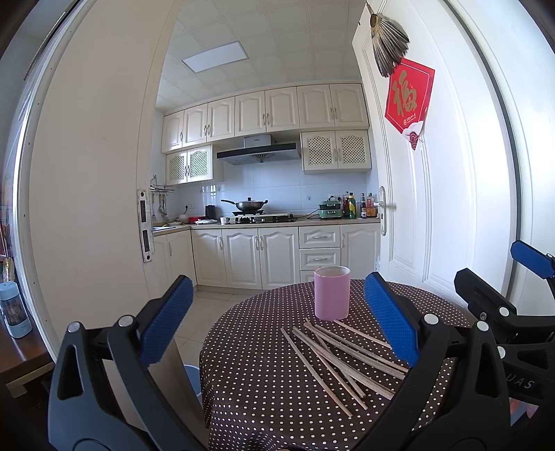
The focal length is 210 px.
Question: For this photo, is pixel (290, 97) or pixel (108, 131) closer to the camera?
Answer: pixel (108, 131)

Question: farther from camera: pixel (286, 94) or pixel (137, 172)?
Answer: pixel (286, 94)

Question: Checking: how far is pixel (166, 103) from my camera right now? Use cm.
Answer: 215 cm

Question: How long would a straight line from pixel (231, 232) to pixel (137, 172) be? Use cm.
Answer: 186 cm

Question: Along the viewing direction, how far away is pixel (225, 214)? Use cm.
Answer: 269 cm

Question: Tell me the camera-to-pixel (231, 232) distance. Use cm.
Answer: 216 cm

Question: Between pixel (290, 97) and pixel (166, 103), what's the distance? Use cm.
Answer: 153 cm

